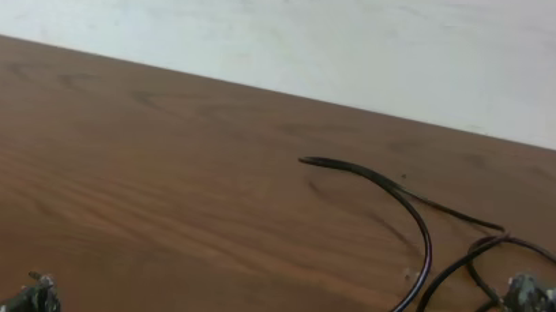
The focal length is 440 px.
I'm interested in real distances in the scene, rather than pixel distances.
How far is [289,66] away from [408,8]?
0.544ft

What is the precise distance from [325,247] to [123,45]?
46.2cm

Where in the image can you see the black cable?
(428, 252)

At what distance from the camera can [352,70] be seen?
0.583 m

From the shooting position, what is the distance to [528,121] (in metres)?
0.556

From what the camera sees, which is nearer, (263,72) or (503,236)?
(503,236)

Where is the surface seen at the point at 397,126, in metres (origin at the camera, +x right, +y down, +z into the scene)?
(0.154, -0.039, 0.574)

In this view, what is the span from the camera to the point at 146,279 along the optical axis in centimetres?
30.9

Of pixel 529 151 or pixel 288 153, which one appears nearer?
pixel 288 153

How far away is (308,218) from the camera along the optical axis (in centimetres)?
39.1

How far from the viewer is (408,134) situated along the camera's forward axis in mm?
558

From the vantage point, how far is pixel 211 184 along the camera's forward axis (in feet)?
1.363

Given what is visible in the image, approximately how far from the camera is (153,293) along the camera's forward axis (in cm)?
30.0

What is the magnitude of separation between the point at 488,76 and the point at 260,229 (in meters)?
0.360

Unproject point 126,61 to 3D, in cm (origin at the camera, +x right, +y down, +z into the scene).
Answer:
(-22.6, -14.0, 65.5)

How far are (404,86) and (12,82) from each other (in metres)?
0.498

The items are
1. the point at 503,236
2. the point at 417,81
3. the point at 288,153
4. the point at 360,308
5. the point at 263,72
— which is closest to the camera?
the point at 360,308

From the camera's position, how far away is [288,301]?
1.010 ft
